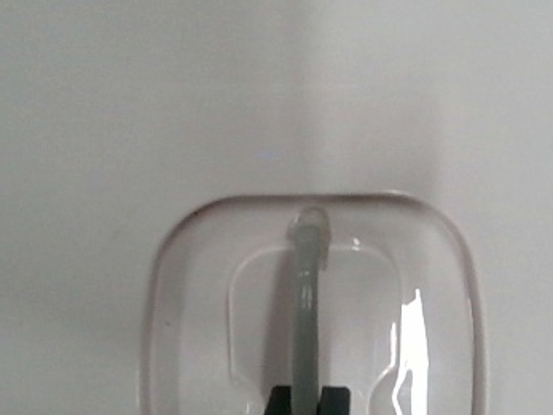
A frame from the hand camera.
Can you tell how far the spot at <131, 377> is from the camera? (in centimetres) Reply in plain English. Roughly 19.7 cm.
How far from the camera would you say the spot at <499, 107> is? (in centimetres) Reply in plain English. 15.6 cm or so.
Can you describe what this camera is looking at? A glossy, pale piece with rounded corners sits against a plain light grey background. A slim grey-green rod-like object runs upward over it, with dark gripper tips on either side of it at the bottom edge. Bright reflections show on the right side of the piece.
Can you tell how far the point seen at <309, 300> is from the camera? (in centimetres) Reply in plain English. Roughly 17.7 cm.
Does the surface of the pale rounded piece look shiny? Yes, bright reflections show on its glossy surface.
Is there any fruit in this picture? No, none is visible.
